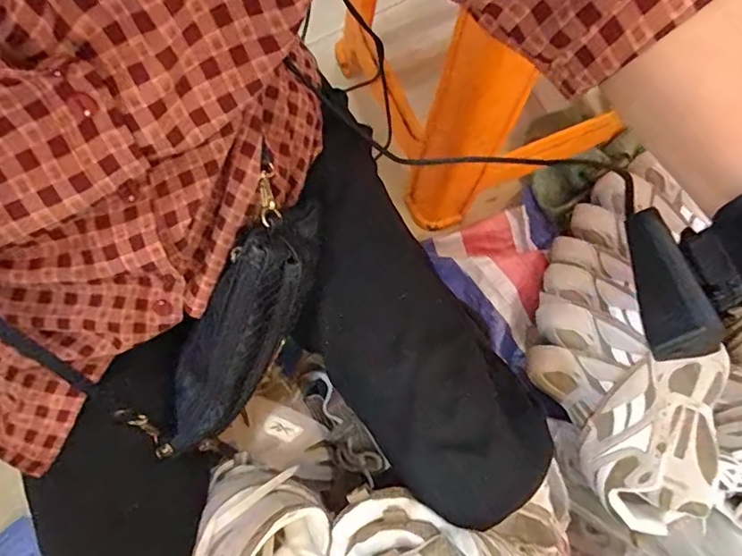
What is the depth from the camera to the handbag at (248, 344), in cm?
37.9
